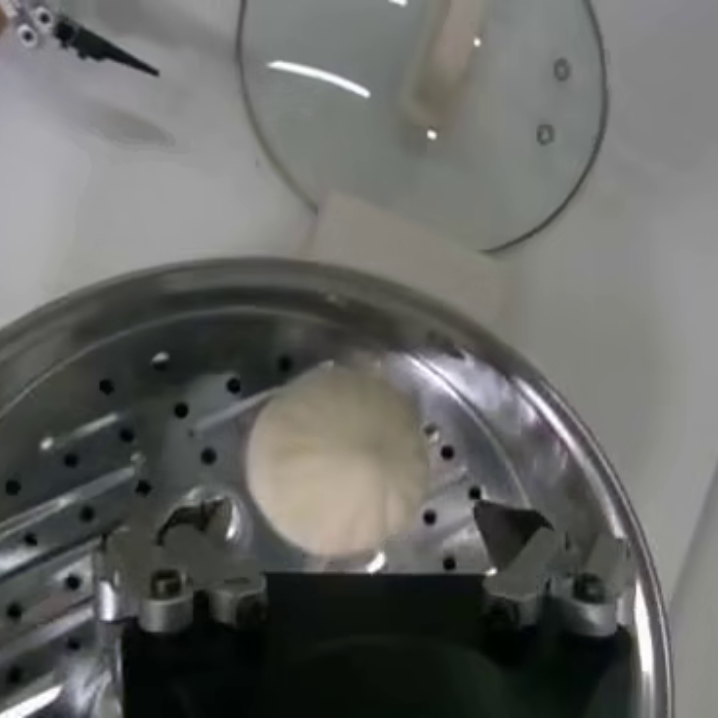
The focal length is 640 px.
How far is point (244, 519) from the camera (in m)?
0.279
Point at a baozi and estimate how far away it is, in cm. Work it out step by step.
Location: (336, 465)
Opposite edges: (282, 386), (392, 533)
Span in pixels = √((392 − 282)² + (533 − 386)²) = 184 px
Physical span ≈ 7.3 cm
Distance = focal length × physical span / span in pixels = 640 × 7.3 / 184 = 25.4 cm
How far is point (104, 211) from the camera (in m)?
0.418
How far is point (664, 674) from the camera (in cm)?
23.3
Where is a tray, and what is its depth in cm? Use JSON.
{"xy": [67, 508], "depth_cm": 26.4}
